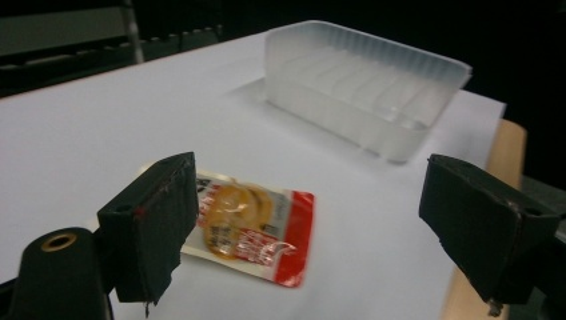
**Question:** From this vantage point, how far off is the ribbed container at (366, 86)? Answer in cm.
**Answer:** The ribbed container at (366, 86) sits about 43.7 centimetres away.

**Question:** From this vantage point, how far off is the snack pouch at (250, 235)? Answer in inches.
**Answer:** I'd estimate 8.8 inches.

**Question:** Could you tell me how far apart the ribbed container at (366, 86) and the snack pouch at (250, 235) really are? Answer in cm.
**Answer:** The distance is about 31.2 centimetres.

